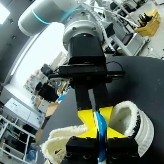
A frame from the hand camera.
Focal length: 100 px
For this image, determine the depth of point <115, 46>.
1.90 metres.
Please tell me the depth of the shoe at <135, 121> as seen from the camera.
0.10 metres.
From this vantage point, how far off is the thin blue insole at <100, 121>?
0.10 metres.
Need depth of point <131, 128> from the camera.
0.09 metres.
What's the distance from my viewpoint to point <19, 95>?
4.26 metres.
